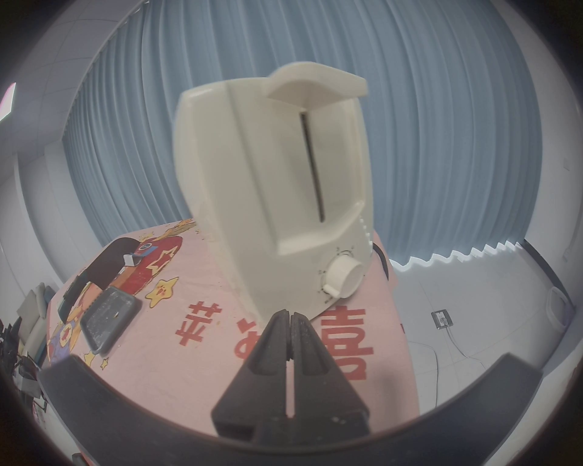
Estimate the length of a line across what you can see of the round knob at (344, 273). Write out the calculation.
Real span ≈ 3.0 cm
Opposite edges: (333, 297), (353, 257)
Span in pixels = √((353 − 333)² + (297 − 257)²) = 45 px
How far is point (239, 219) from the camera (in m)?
0.066
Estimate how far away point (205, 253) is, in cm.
25.5
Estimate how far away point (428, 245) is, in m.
0.907
